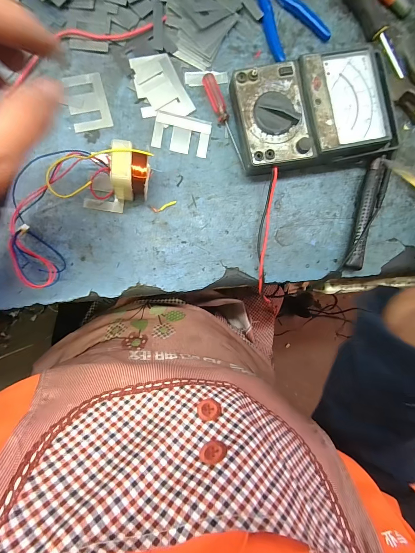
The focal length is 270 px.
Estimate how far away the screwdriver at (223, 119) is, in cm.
33.1
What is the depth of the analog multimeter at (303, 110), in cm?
32.4
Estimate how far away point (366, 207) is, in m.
0.33
